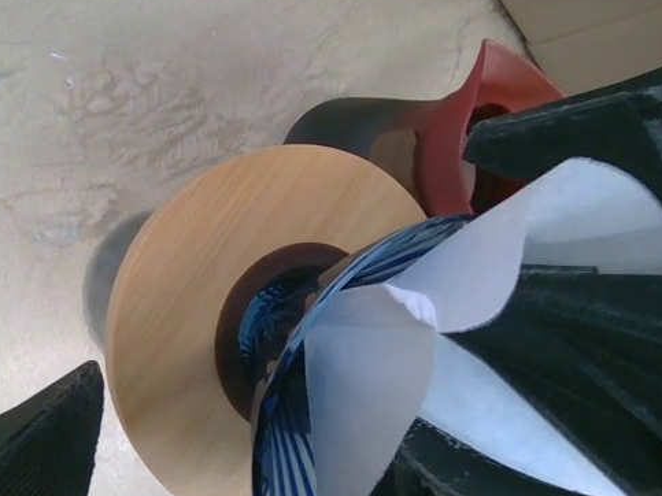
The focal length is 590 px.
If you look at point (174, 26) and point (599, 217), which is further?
point (174, 26)

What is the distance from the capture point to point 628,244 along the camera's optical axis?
0.407ft

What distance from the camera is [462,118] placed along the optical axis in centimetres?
23.1

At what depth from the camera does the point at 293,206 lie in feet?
0.584

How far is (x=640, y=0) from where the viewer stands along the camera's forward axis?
13.64 inches

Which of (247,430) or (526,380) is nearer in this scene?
(526,380)

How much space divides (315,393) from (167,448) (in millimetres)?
66

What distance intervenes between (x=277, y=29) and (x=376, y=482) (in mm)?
288

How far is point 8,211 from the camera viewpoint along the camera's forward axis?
0.257 meters

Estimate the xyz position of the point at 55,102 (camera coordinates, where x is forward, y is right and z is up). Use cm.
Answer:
(26.7, -13.1, 7.0)

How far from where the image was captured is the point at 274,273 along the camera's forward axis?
0.574 ft

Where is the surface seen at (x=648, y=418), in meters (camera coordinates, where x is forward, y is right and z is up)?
(0.118, 0.059, -0.032)

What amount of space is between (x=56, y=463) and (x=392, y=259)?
2.92 inches

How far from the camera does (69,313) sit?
0.274 meters

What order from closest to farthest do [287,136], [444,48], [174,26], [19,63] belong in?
[19,63], [174,26], [287,136], [444,48]

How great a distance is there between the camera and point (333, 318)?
12.2cm

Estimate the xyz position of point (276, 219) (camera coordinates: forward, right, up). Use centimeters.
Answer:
(17.5, -1.7, 0.8)

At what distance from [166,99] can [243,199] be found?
0.154m

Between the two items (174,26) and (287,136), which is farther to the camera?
(287,136)

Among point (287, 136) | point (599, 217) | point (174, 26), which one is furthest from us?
point (287, 136)

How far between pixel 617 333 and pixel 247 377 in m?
0.099

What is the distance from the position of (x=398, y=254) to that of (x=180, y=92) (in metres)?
0.217

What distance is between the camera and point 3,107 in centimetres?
25.4
